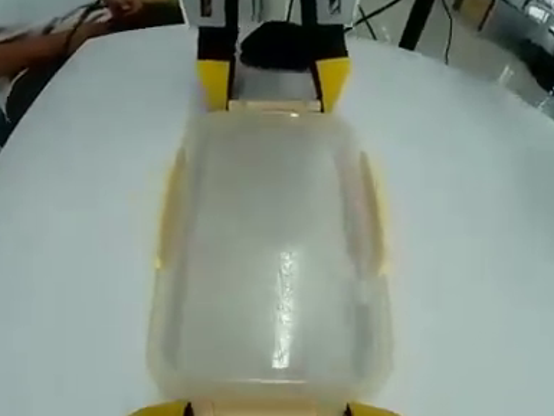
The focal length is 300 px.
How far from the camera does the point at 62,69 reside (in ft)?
0.893

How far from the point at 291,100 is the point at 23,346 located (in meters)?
0.265

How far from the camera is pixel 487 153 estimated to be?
0.247m

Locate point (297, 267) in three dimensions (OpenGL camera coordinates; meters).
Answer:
(0.010, -0.029, -0.146)

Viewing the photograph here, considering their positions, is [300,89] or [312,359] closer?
[312,359]

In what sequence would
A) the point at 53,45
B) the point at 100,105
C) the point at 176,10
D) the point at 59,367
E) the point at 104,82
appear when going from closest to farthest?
the point at 59,367 → the point at 100,105 → the point at 104,82 → the point at 53,45 → the point at 176,10

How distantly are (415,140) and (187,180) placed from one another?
18.5 centimetres

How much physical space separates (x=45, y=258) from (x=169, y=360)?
0.112 metres

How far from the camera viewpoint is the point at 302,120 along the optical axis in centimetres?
20.0

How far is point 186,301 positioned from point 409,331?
0.402 feet

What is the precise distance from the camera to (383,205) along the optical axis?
0.636 ft

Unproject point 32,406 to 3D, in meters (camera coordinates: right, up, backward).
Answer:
(-0.140, -0.106, -0.101)

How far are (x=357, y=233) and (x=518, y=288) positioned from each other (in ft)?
0.486

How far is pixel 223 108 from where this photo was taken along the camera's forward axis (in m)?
0.188

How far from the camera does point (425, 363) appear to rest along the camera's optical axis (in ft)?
0.461

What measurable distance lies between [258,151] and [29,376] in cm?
19.6

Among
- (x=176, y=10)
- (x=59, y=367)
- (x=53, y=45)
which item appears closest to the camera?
(x=59, y=367)

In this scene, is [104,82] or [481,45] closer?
[104,82]

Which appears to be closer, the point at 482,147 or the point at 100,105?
the point at 100,105

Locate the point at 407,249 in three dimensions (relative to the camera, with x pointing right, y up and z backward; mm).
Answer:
(83, -24, -178)

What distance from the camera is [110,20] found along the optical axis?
545mm

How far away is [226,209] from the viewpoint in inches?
6.32

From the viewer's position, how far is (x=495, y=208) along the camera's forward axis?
210 mm
